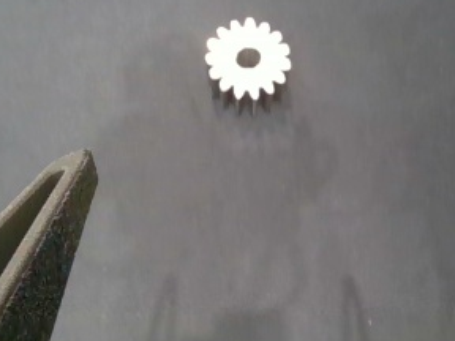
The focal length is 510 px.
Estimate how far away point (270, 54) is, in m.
0.305
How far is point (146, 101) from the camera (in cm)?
32.7
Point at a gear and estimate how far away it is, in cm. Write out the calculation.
Location: (247, 60)
Edges: (209, 68), (288, 51)
Size in the image = √((288 − 209)² + (68 − 51)²) = 81 px
True size ≈ 4.8 cm
Depth = focal length × true size ÷ size in the image = 510 × 4.8 ÷ 81 = 30.2 cm
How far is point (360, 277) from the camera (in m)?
0.310
